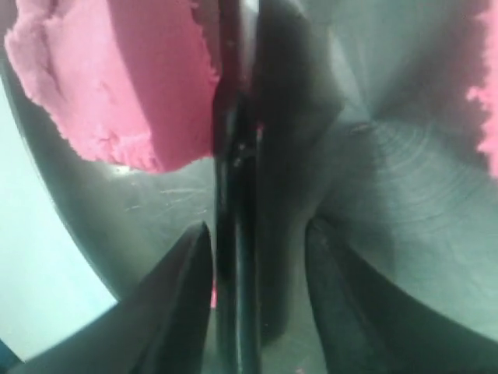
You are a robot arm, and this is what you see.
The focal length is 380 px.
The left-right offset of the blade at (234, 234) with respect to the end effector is 0.5 cm left.
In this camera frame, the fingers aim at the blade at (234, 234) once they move up.
